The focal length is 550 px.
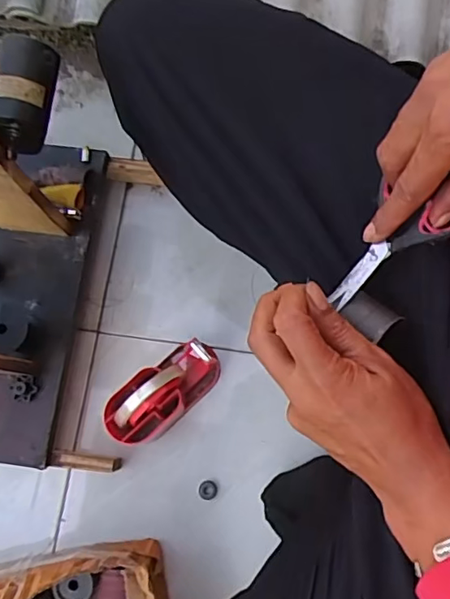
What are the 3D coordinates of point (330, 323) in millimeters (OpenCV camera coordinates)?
(69, 16, 360)

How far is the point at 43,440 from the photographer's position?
65.8 cm

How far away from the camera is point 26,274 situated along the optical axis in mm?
705

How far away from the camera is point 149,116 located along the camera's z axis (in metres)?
0.463

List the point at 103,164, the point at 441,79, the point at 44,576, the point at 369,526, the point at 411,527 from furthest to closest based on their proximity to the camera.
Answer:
1. the point at 103,164
2. the point at 44,576
3. the point at 369,526
4. the point at 411,527
5. the point at 441,79

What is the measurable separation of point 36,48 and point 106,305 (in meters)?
0.347

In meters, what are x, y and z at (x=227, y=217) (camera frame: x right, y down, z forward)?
(0.002, -0.072, 0.475)

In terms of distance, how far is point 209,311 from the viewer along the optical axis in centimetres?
75.6

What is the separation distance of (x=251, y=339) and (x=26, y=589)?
0.390 m

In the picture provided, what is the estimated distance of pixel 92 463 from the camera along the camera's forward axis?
2.191 feet

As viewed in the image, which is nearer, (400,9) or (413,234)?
(413,234)

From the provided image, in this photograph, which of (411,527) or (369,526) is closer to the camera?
(411,527)

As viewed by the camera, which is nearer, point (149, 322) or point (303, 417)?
point (303, 417)

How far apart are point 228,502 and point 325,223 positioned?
1.350 feet

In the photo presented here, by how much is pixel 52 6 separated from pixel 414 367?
0.578 meters

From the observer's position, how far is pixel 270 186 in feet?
1.448

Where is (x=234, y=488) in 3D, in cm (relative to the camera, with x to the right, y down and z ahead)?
(1.2, 23.5, 69.6)

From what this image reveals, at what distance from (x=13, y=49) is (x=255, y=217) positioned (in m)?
0.271

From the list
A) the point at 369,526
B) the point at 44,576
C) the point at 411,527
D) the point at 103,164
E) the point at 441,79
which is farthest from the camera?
the point at 103,164

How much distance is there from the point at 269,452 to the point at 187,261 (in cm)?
28.1

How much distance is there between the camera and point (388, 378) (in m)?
0.348

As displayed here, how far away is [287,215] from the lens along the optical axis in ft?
1.442

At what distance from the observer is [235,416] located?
0.728 meters
